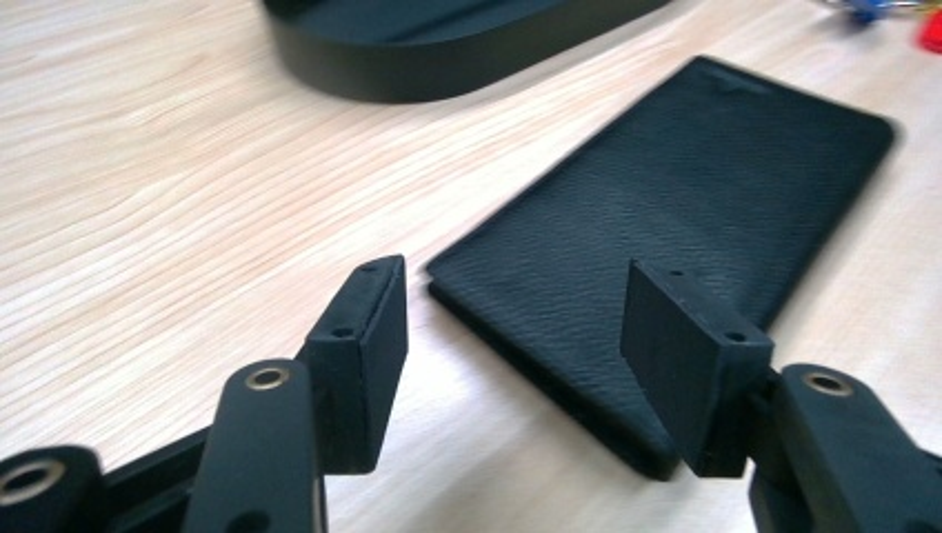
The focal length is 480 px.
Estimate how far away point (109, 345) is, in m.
0.154
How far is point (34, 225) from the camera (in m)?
0.187
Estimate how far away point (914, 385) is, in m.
0.147
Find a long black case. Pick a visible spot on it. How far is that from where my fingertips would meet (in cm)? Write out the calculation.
Where the fingertips would meet: at (515, 294), depth: about 11.2 cm
Long black case: at (707, 189), depth: about 19.1 cm
Forward = object depth - fingertip depth = 19.1 - 11.2 = 7.9 cm
Right of the fingertips: about 8.5 cm
Down from the fingertips: about -3.7 cm
Total distance = sqrt(forward^2 + right^2 + down^2) = sqrt(7.9^2 + 8.5^2 + (-3.7)^2) = 12.2 cm
